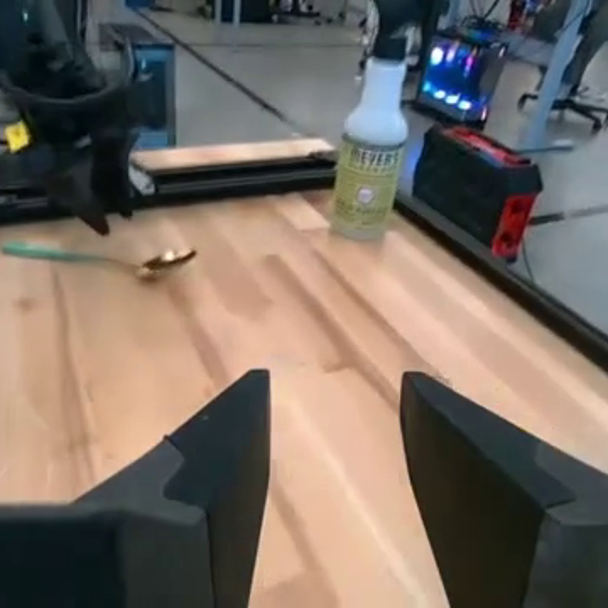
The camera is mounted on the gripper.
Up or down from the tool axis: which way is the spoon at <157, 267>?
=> down
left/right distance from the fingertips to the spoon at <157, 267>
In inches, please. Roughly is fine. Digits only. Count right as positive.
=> -5
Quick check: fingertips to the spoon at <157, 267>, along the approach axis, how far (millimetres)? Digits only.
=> 414
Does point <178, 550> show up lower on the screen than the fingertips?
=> yes
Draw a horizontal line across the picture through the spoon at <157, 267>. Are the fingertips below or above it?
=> below
